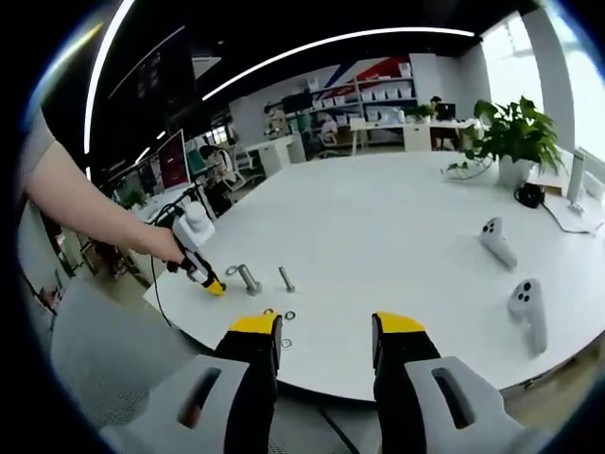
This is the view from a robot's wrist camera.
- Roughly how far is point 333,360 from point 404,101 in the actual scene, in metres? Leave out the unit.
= 5.759
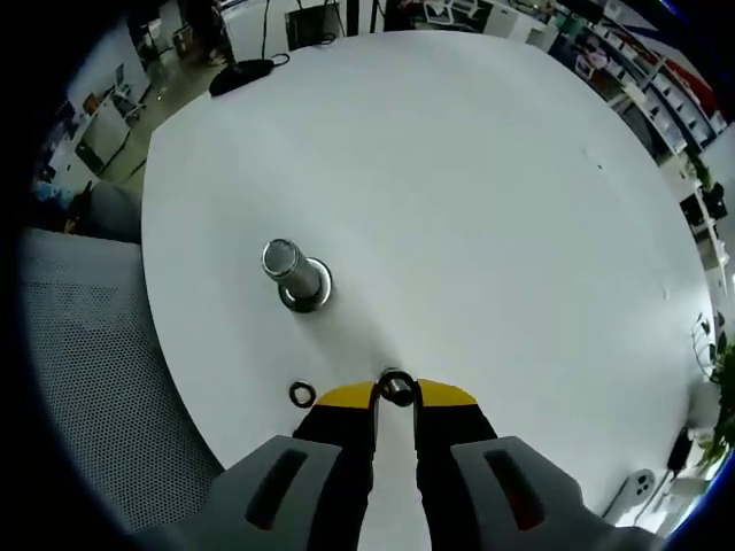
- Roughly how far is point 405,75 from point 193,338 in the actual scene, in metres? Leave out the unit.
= 0.401
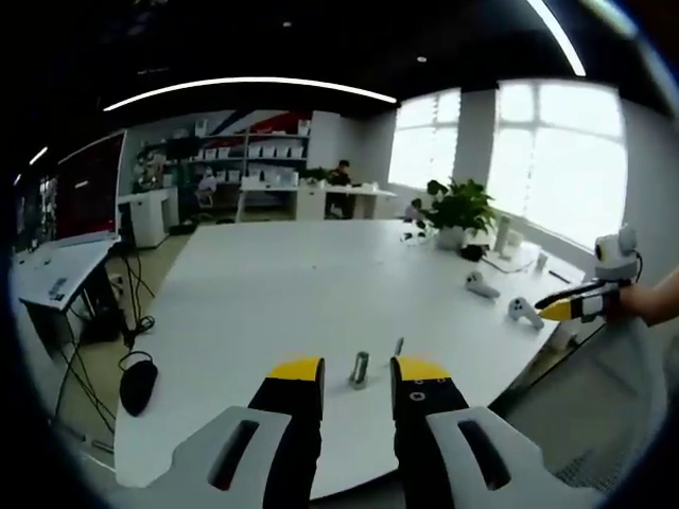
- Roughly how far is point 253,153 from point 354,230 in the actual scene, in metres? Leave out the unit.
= 4.901
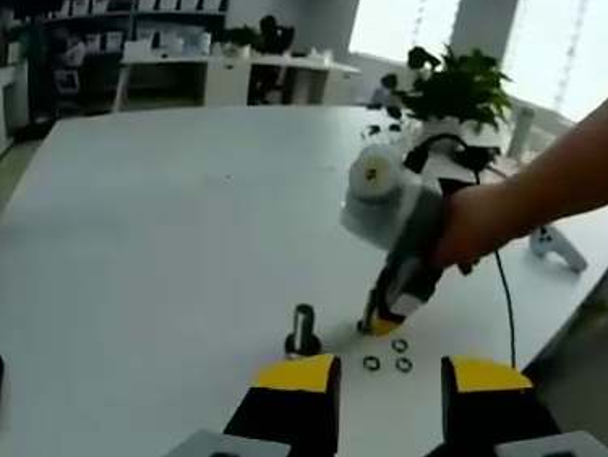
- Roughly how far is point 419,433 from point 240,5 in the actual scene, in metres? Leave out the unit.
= 6.119
